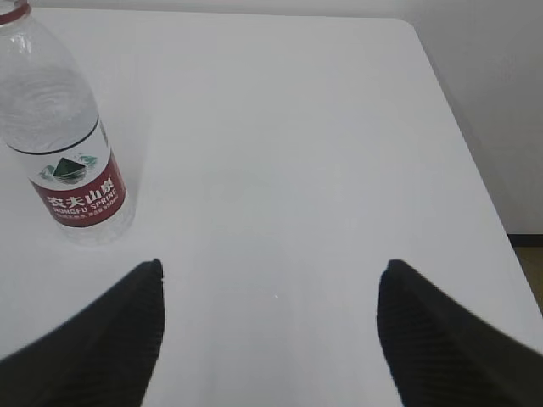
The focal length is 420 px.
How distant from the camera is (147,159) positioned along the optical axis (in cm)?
42.5

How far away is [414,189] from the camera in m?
0.423

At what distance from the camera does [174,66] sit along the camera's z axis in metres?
0.518

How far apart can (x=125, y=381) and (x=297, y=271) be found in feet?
0.913

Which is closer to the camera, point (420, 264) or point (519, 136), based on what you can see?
point (420, 264)

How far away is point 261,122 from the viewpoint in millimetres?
470

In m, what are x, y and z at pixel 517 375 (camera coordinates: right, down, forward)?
(0.039, 0.030, 0.067)

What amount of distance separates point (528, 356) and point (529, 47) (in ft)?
2.450

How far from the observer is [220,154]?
435 mm

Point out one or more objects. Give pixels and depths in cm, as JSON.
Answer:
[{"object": "bottle", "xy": [64, 136], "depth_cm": 26.7}]

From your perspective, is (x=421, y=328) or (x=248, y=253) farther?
(x=248, y=253)

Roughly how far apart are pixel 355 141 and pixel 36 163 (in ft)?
1.019

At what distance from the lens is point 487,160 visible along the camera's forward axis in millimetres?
900

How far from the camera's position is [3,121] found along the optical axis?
0.249 meters

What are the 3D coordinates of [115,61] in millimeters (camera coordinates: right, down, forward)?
(-194, -156, 516)

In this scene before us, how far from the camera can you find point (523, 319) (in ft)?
1.135

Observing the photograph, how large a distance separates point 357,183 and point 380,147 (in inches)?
2.38

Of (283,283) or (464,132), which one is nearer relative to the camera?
(283,283)
